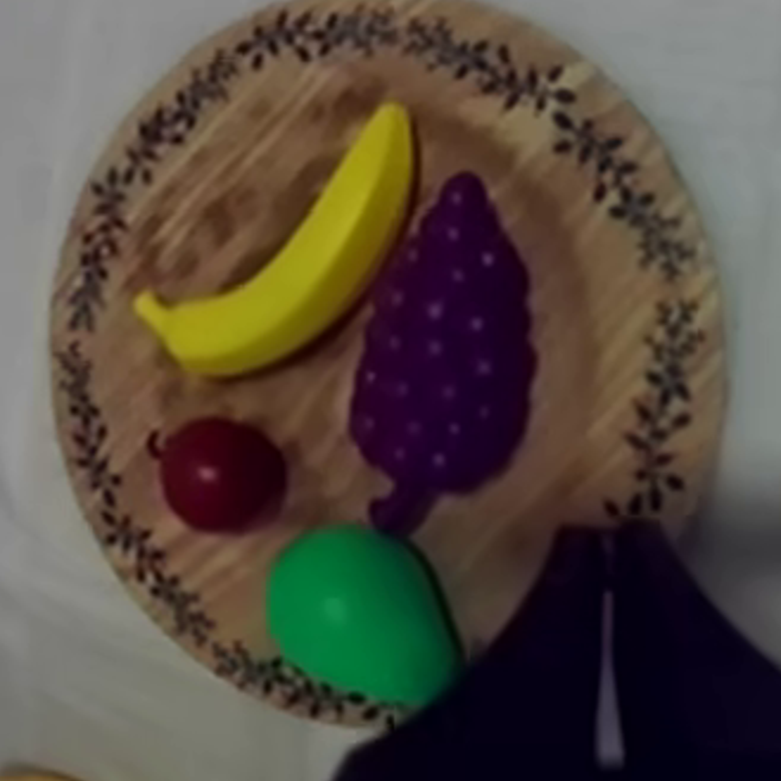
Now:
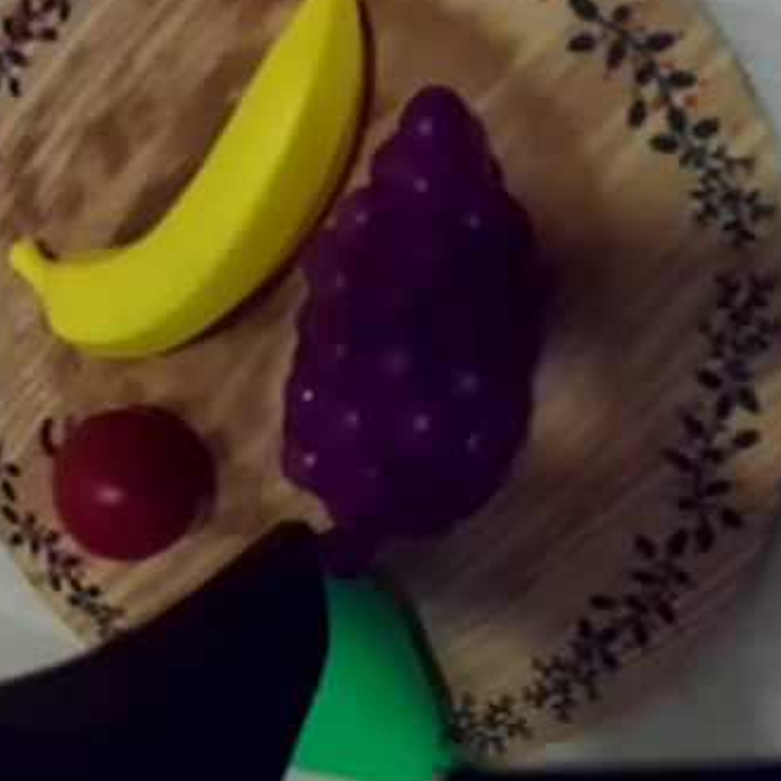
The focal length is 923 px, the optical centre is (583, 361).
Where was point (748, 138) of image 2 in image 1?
[675, 205]
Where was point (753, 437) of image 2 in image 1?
[687, 419]
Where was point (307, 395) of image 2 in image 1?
[371, 377]
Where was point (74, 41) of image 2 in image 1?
[197, 145]
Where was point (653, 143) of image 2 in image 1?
[611, 212]
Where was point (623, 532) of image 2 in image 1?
[594, 499]
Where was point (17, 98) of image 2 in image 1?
[148, 185]
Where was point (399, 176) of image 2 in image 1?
[439, 230]
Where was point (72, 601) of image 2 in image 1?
[153, 591]
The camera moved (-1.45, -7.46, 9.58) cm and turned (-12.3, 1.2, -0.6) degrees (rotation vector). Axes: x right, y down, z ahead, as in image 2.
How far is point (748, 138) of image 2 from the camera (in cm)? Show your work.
In image 1: (675, 205)
Lens distortion: small
Without the rotation = (675, 205) rotated by (12.3, -1.2, 0.6) degrees = (663, -8)
Disparity in y = -8 - 138 = -146 px
Pixels from centre = -8 - 361 = -369 px
Depth = (focal length * move down - pixels from centre * move ahead) / disparity = (923 * (-7.46) - (-369) * 9.58) / (-146) = (-6885.58 - (-3535.02)) / (-146) = -3350.56 / (-146) = 22.9 cm
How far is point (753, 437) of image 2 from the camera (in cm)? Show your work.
In image 1: (687, 419)
Lens distortion: small
Without the rotation = (687, 419) rotated by (12.3, -1.2, 0.6) degrees = (669, 221)
Disparity in y = 221 - 437 = -216 px
Pixels from centre = 221 - 361 = -140 px
Depth = (focal length * move down - pixels from centre * move ahead) / disparity = (923 * (-7.46) - (-140) * 9.58) / (-216) = (-6885.58 - (-1341.2)) / (-216) = -5544.38 / (-216) = 25.7 cm
